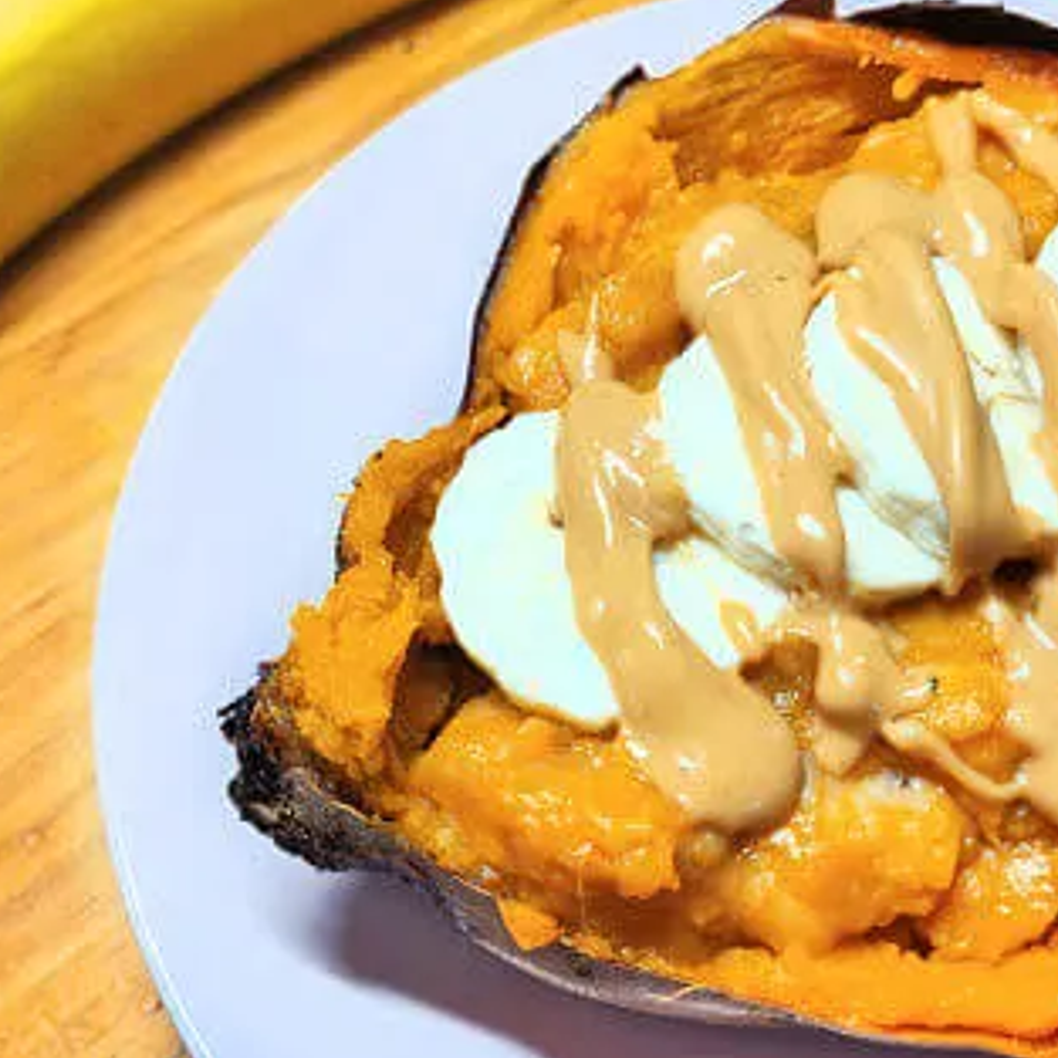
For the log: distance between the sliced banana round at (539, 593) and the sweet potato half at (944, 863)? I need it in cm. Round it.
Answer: 5 centimeters
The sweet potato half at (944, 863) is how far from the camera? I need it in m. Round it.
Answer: 0.30 meters
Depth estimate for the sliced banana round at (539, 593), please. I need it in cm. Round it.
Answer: 30 centimeters
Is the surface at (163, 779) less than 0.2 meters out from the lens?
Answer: no
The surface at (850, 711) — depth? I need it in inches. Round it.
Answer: 12 inches
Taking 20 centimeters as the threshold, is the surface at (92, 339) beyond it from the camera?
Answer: yes
